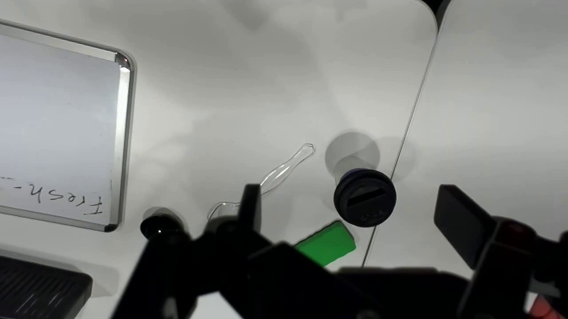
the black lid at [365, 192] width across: 0.076 m.
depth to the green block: 0.533 m.
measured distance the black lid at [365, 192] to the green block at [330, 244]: 0.166 m.
